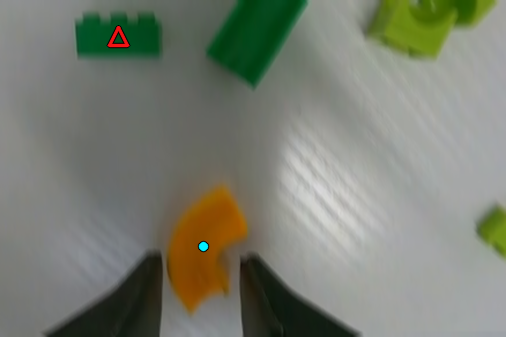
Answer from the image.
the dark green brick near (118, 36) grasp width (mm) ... 12
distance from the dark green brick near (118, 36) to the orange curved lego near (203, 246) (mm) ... 70
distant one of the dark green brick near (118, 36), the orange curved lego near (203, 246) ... orange curved lego
